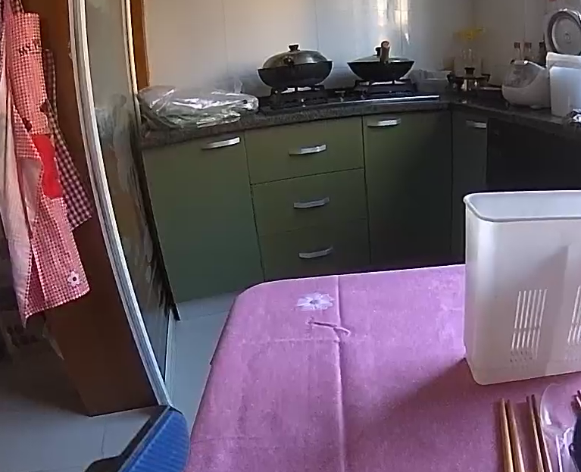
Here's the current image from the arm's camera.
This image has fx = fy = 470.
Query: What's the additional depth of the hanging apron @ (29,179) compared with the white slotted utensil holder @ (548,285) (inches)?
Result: 28.9 in
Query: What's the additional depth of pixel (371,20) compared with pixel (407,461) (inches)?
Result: 75.2 in
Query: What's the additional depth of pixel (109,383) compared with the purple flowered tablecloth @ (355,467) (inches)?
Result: 43.4 in
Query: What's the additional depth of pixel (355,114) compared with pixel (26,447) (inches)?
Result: 19.5 in
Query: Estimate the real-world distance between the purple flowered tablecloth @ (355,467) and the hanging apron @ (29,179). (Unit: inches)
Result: 42.7 in
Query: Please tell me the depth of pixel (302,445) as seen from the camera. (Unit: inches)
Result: 13.4 in
